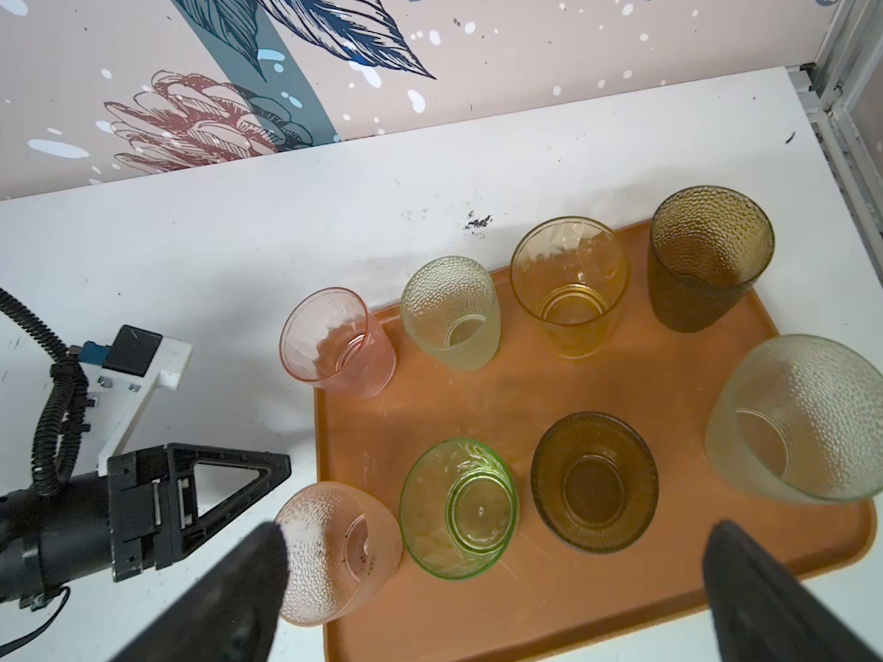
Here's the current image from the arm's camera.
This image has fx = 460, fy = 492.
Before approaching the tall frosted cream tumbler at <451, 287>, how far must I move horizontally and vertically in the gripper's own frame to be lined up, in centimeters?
Left 3.3 cm, then down 8.4 cm.
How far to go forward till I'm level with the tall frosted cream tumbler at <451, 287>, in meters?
About 0.270 m.
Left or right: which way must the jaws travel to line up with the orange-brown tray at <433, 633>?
Left.
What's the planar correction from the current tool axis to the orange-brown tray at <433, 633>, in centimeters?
Left 4.2 cm, then down 26.0 cm.
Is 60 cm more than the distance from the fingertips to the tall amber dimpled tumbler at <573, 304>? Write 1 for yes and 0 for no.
1
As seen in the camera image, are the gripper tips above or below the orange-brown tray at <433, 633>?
Above.
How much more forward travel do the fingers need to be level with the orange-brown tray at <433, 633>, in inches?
About 4.7 in.
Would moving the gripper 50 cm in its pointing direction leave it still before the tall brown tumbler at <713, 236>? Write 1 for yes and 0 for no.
0
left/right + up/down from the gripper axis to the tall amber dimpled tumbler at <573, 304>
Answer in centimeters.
Right 7.2 cm, then down 11.1 cm.
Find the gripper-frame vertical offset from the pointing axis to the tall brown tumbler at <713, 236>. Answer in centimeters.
Down 4.1 cm.
